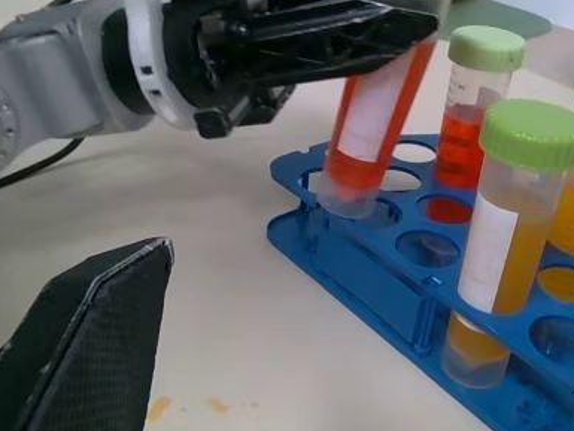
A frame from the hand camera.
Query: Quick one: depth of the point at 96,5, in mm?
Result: 277 millimetres
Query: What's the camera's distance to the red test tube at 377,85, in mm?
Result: 238 millimetres
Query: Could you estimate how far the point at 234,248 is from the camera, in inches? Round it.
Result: 13 inches
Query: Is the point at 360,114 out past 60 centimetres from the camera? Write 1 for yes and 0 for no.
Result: 0
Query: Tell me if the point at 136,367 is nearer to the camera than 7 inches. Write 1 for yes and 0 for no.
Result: 1
